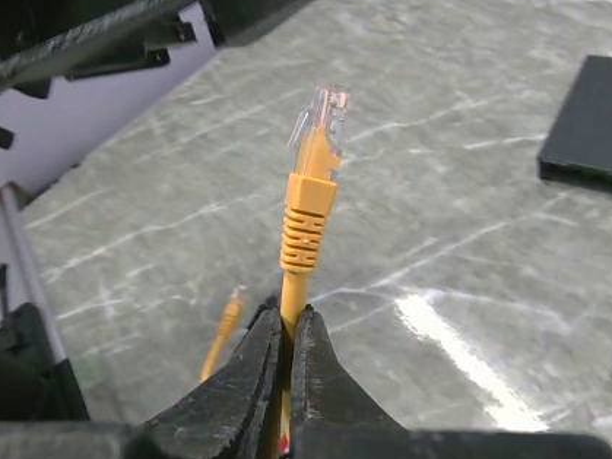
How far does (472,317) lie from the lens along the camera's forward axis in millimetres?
377

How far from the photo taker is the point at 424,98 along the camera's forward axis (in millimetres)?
500

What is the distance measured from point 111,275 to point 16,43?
37.2cm

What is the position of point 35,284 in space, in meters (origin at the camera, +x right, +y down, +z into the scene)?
(-0.262, 0.053, 0.556)

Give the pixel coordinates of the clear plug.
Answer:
(316, 124)

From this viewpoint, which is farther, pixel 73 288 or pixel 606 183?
pixel 73 288

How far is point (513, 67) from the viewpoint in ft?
1.578

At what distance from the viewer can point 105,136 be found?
0.689m

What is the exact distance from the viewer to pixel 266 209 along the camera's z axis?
49.8 centimetres

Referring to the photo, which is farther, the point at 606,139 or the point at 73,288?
the point at 73,288

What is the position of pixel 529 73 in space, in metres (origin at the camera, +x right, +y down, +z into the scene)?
(0.182, -0.127, 0.471)

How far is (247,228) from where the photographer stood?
1.620 feet

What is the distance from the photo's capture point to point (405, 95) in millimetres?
510

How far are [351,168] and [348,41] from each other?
16.4 cm

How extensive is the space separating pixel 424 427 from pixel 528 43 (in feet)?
1.095

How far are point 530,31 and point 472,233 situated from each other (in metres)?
0.206

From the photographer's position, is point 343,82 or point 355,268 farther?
point 343,82

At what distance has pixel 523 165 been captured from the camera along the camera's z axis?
0.425 m
